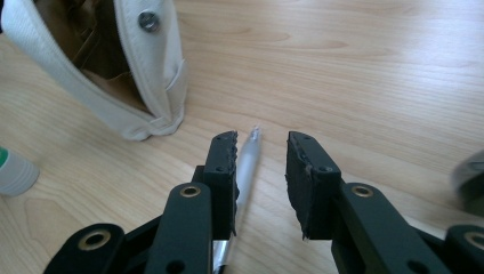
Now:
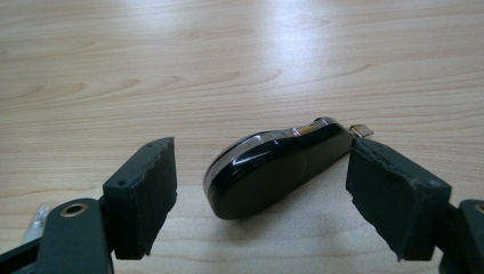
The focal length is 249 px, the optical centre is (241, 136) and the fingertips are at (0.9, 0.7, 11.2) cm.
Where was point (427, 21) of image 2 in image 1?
out of view
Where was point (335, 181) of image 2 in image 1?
out of view
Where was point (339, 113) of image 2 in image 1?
out of view
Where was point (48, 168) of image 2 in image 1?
[255, 98]
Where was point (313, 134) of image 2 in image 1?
out of view
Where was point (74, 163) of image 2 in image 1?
[279, 102]
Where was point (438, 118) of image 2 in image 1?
out of view
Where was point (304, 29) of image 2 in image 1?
out of view
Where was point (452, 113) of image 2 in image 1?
out of view
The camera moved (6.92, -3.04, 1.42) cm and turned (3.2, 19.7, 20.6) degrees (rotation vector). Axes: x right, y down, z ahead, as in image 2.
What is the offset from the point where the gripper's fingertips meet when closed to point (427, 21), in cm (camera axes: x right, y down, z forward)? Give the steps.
Match in image 1: out of view, so can't triangulate
Estimated depth ≈ 20.7 cm
Right of the camera ≈ 15.6 cm
Down from the camera ≈ -9.7 cm
Offset = (right, down, depth) − fingertips = (15.6, -9.7, 20.7) − (0.9, 0.7, 11.2) = (14.7, -10.4, 9.5) cm
Is that point where the fingertips would close? no
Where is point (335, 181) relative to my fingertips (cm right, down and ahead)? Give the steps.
Match in image 1: out of view, so can't triangulate
Estimated depth ≈ 13.7 cm
Right of the camera = (x − centre x) × depth ÷ focal length = (335 − 241) × 13.7 ÷ 249 = 5.2 cm
Down from the camera = (y − centre y) × depth ÷ focal length = (181 − 136) × 13.7 ÷ 249 = 2.5 cm
Offset = (right, down, depth) − fingertips = (5.2, 2.5, 13.7) − (0.9, 0.7, 11.2) = (4.3, 1.8, 2.5) cm
Is that point where the fingertips would close? no
